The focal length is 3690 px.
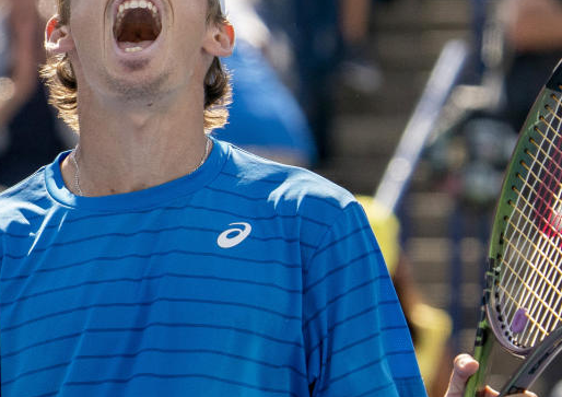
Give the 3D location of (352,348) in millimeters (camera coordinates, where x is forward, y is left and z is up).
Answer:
(6051, -117, -245)

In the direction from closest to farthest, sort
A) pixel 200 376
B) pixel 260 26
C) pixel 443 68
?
1. pixel 200 376
2. pixel 260 26
3. pixel 443 68

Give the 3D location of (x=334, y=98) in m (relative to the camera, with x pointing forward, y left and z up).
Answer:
(21.08, -0.30, 0.57)

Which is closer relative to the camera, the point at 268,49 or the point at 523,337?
the point at 523,337

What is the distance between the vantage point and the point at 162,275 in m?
6.00

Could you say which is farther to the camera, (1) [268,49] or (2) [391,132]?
(2) [391,132]

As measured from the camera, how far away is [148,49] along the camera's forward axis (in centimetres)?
619

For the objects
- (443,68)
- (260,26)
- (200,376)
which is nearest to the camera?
(200,376)

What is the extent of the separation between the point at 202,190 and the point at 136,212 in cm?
13

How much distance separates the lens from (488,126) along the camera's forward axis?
15577 mm

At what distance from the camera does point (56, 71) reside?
714 cm

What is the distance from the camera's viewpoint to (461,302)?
1684 centimetres

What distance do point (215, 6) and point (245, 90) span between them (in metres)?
6.68

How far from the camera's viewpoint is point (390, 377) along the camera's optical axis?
20.0 ft

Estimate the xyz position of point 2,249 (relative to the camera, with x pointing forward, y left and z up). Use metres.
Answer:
(6.22, 0.47, -0.09)

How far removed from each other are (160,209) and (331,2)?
14723mm

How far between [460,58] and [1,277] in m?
11.3

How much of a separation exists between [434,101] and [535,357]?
11472mm

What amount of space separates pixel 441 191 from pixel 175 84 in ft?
39.5

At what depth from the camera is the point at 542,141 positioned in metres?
6.44

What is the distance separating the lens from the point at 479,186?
15676mm

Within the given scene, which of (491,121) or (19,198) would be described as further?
(491,121)

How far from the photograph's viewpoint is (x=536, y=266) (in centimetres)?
623
